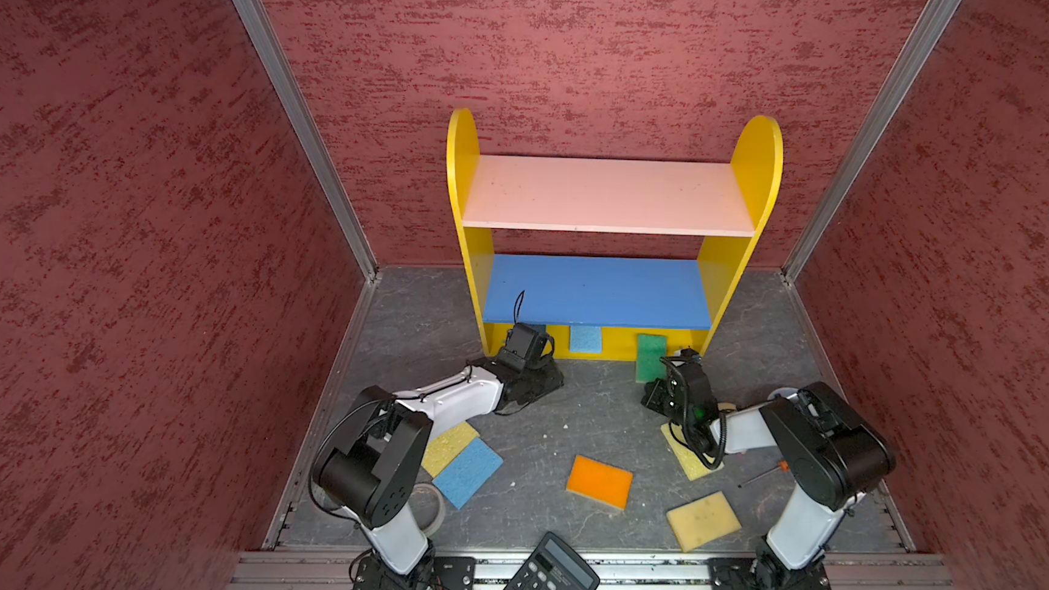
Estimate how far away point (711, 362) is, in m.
1.048
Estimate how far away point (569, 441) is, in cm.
91.9
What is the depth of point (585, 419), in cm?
95.1
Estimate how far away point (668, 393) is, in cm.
88.4
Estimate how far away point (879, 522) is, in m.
0.825
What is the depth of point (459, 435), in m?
0.912
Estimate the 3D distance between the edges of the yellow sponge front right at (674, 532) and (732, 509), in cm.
11.7
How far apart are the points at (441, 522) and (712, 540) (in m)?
0.491
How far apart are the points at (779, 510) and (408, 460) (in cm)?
71.8
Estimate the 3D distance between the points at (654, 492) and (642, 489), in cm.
2.4
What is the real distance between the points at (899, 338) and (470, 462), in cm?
89.1
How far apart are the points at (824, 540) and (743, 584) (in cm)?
22.1
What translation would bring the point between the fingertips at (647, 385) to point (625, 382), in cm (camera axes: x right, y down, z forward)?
-4.7, -0.4, 1.0
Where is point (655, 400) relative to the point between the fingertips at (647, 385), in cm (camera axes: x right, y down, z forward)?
-0.3, 1.4, -10.6
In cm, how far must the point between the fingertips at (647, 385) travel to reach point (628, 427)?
11.2
